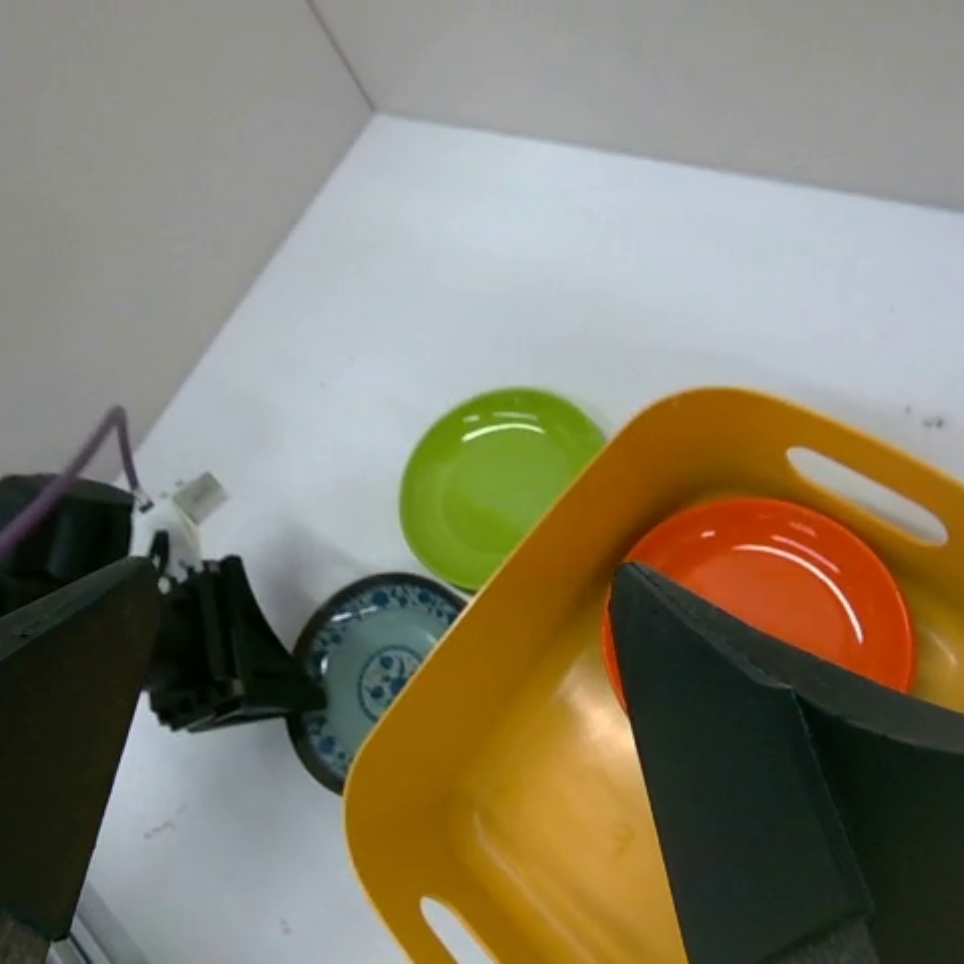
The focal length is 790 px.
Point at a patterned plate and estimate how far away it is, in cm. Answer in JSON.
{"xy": [374, 633], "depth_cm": 54.9}
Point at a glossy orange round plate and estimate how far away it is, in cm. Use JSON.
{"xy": [770, 561], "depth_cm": 43.3}
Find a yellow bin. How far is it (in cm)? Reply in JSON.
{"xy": [495, 792], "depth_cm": 46.9}
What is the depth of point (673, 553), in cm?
45.2
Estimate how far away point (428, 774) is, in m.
0.441
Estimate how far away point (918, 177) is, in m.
0.494
